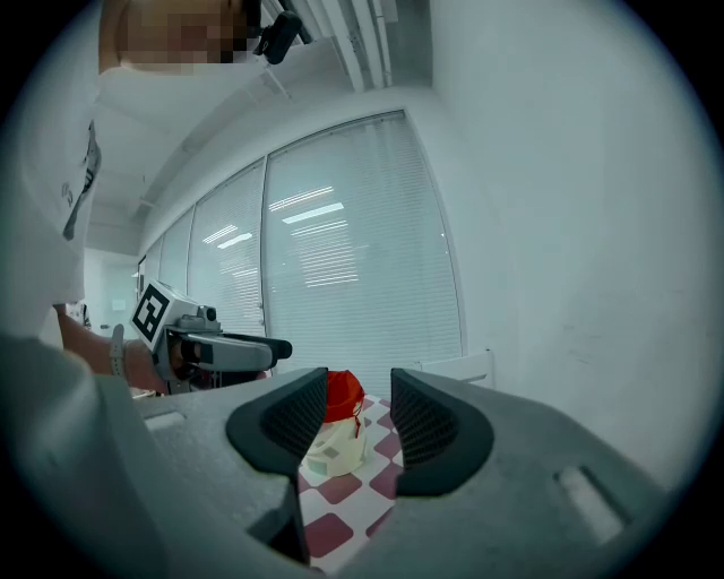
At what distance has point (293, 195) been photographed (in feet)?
3.287

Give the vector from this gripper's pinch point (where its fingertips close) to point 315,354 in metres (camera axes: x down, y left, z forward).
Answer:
(0.319, 0.244, 0.781)

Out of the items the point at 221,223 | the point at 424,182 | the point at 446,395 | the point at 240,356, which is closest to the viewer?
the point at 446,395

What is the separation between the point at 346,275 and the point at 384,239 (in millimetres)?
265

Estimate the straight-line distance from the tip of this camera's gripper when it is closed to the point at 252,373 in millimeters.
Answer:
116

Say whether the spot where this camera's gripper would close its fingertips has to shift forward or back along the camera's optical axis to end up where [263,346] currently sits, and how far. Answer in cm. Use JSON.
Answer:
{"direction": "forward", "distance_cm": 4.0}

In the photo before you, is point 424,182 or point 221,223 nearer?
point 424,182

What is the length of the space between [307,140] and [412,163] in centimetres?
82.9

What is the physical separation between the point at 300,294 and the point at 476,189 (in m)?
1.101

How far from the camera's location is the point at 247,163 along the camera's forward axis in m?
1.136

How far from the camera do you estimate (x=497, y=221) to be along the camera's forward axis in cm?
66.6

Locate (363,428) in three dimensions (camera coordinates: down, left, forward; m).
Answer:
(0.305, -0.006, 0.308)

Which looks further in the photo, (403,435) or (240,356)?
(240,356)

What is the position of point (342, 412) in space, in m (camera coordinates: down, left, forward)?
(0.240, 0.035, 0.283)

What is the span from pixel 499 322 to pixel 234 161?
2.363 metres

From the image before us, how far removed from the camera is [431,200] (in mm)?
787

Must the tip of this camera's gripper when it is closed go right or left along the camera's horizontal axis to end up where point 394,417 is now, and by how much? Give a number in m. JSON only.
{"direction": "right", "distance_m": 0.029}

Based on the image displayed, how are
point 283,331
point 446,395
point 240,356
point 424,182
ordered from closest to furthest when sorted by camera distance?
point 446,395 < point 240,356 < point 424,182 < point 283,331

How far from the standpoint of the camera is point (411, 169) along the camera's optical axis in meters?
0.825

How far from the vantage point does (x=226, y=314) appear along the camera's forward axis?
3.537 ft

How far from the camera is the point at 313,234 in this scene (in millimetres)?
939

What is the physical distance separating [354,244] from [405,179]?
464 mm

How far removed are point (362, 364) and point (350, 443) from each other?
54.6 centimetres

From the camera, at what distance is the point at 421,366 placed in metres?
0.671

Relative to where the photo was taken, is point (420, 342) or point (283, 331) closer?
point (420, 342)

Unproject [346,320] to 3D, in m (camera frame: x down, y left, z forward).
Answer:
(0.171, 0.071, 0.858)

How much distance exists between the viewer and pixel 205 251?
1221 mm
